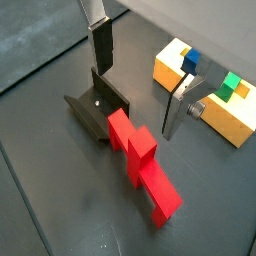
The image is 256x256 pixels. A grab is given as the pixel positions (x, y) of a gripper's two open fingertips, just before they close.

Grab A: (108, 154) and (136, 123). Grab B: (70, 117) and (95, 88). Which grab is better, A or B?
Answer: A

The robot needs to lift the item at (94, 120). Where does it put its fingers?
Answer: [[101, 145], [134, 117]]

